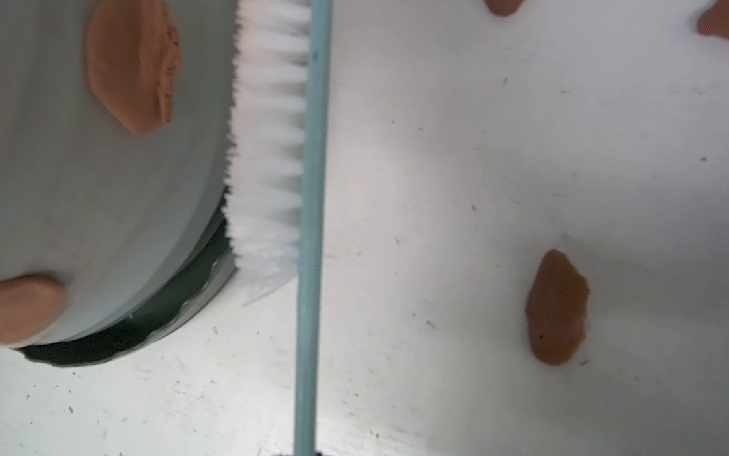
Depth comparison of the point at x=67, y=72 and the table at x=411, y=451: the farther is the table at x=411, y=451.
The vector from the point at x=499, y=171 to the table at x=411, y=451 has a length of 0.093 m.
From the point at x=610, y=368 to the point at x=410, y=240 it is 0.068 m.
